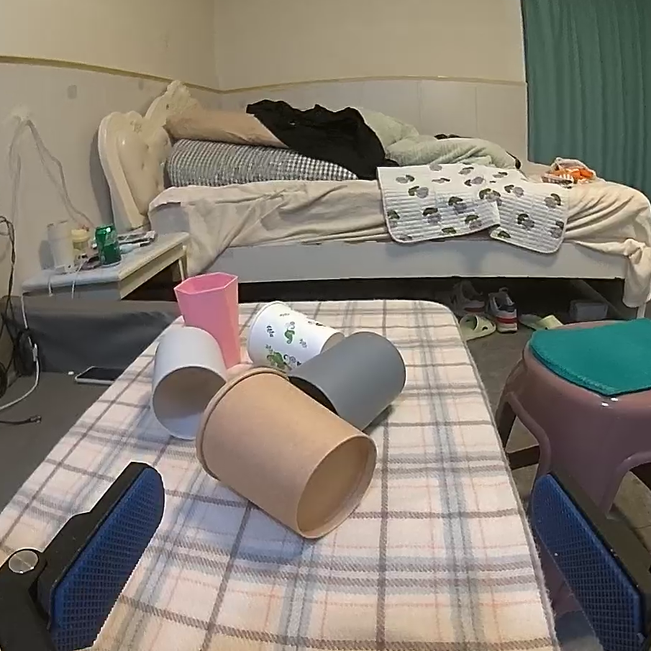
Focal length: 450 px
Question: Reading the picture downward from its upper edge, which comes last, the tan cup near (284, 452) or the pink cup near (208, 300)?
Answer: the tan cup

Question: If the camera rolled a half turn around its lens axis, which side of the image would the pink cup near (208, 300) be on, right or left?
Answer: right

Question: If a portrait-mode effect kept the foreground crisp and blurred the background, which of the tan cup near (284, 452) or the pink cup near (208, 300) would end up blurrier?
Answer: the pink cup

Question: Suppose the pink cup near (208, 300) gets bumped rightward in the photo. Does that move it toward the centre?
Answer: yes

